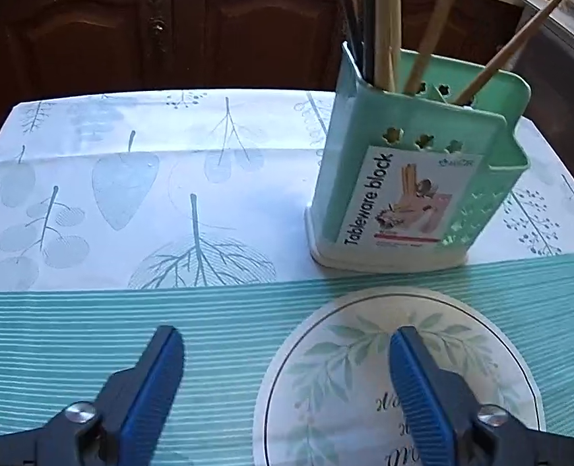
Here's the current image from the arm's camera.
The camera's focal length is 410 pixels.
- depth of pixel 185,261: 29.1 centimetres
- depth of pixel 224,273: 28.9 centimetres
- depth of pixel 278,307: 27.9 centimetres
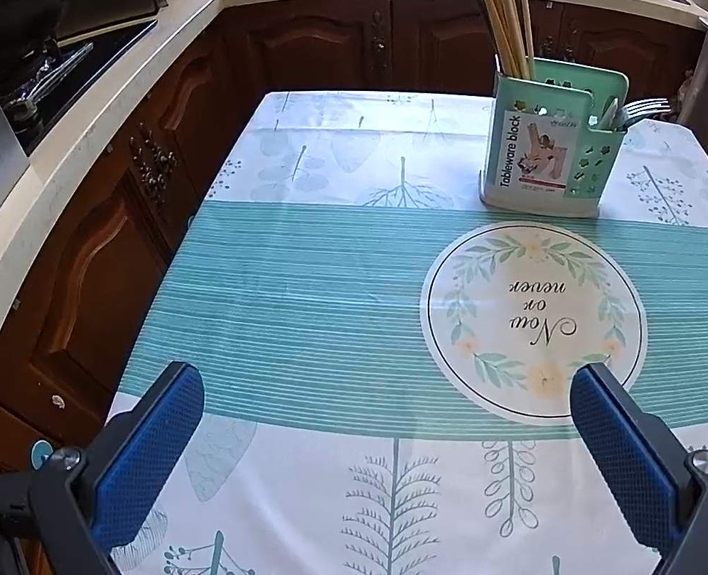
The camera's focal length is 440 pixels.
- depth of pixel 333,303: 38.9 centimetres
- depth of pixel 567,178: 39.2 centimetres
- depth of pixel 369,164: 50.2 centimetres
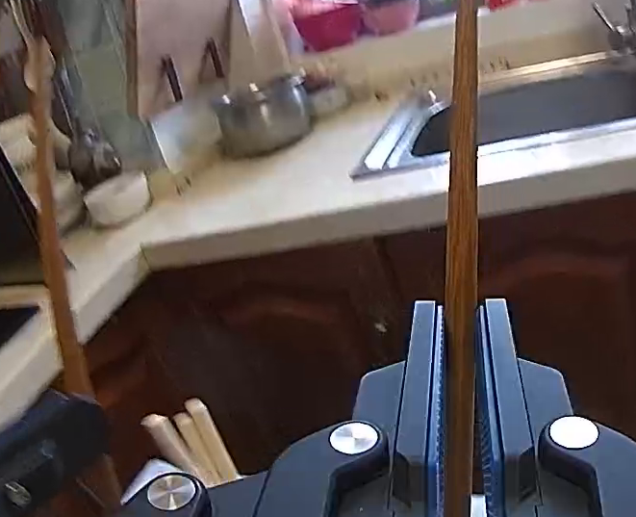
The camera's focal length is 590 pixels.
- depth of pixel 292,490: 7.6 centimetres
- depth of pixel 613,474: 6.7 centimetres
- depth of pixel 136,192: 120.8 centimetres
